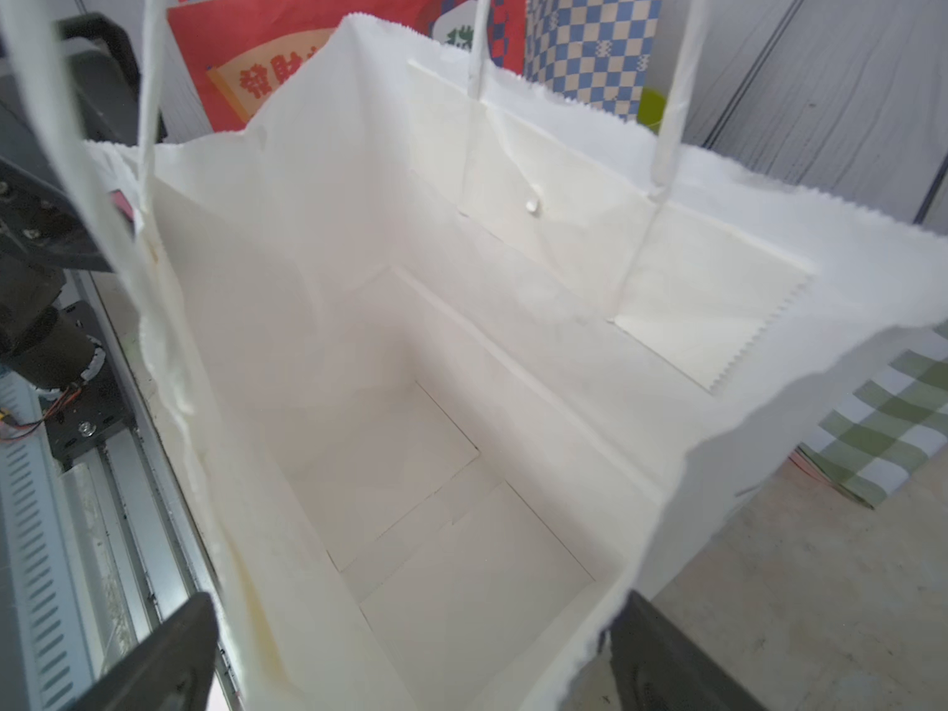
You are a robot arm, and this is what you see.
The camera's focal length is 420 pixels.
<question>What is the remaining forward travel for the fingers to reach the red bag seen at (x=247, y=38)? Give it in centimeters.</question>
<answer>21.9 cm forward.</answer>
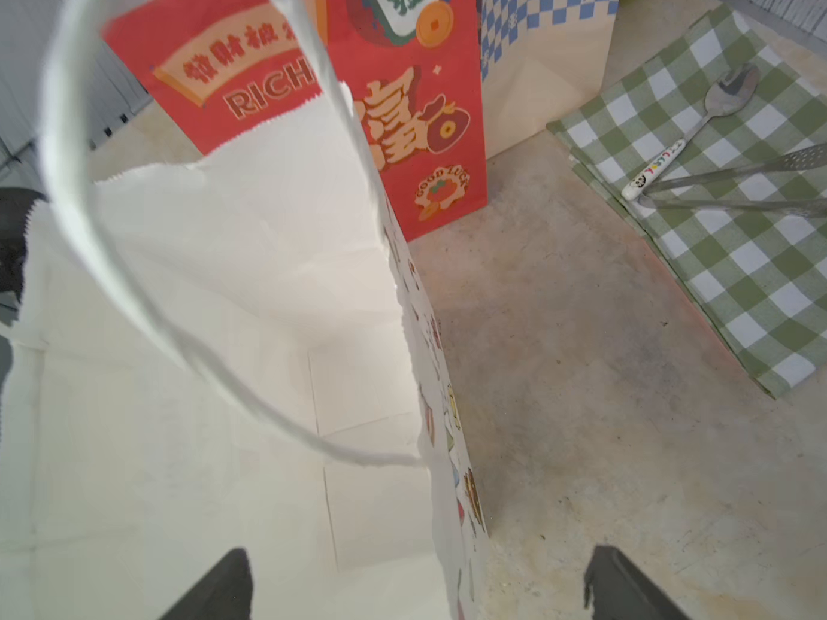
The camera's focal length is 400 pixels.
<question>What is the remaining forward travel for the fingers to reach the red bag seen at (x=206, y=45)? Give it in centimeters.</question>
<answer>21.3 cm forward.</answer>
